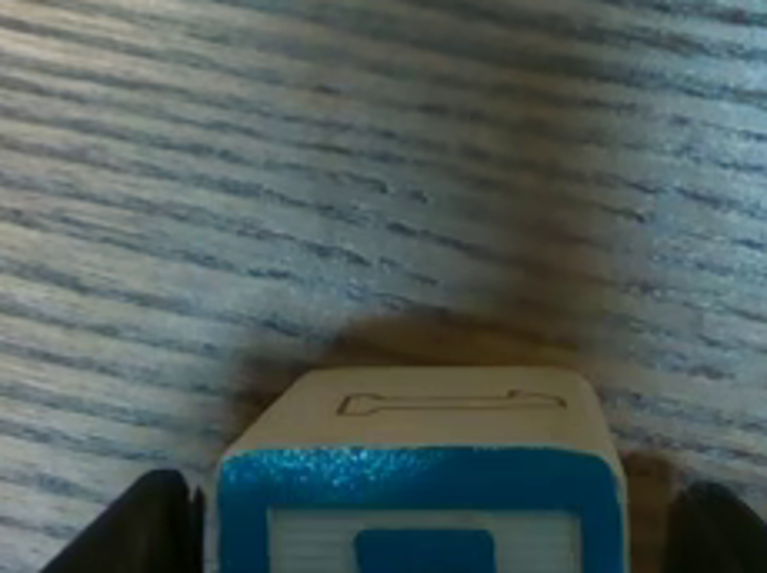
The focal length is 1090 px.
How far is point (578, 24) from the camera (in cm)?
11.0
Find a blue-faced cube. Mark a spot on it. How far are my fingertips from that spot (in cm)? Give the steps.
Where the fingertips would meet: pixel (458, 535), depth: about 9.5 cm
Blue-faced cube: pixel (421, 481), depth: about 7.8 cm
Ahead = object depth - fingertip depth = 7.8 - 9.5 = -1.7 cm
Right of the fingertips: about -0.3 cm
Down from the fingertips: about -1.0 cm
Distance = sqrt(ahead^2 + right^2 + down^2) = sqrt((-1.7)^2 + (-0.3)^2 + (-1.0)^2) = 2.0 cm
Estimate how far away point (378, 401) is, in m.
0.094
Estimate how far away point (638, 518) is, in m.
0.108
